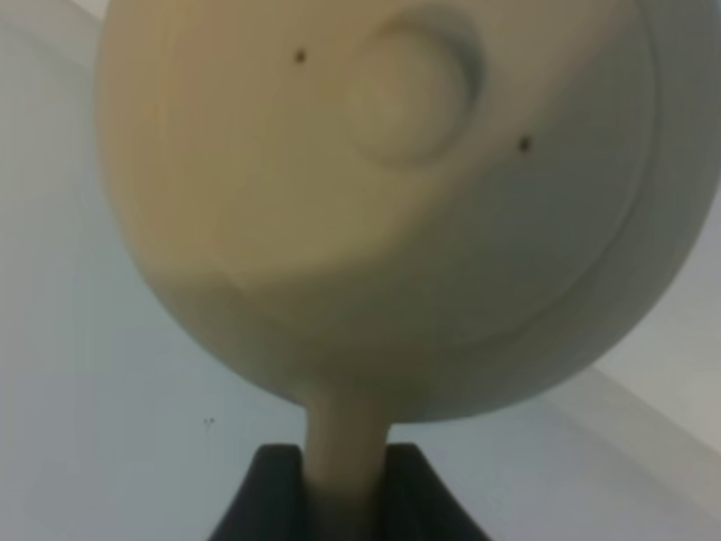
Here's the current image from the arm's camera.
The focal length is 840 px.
camera depth of the spot at (x=542, y=449)	331mm
camera depth of the spot at (x=426, y=463)	116mm
camera depth of the spot at (x=9, y=316)	295mm
camera depth of the spot at (x=236, y=531)	95mm
camera depth of the spot at (x=277, y=463)	112mm
camera depth of the spot at (x=583, y=502)	336mm
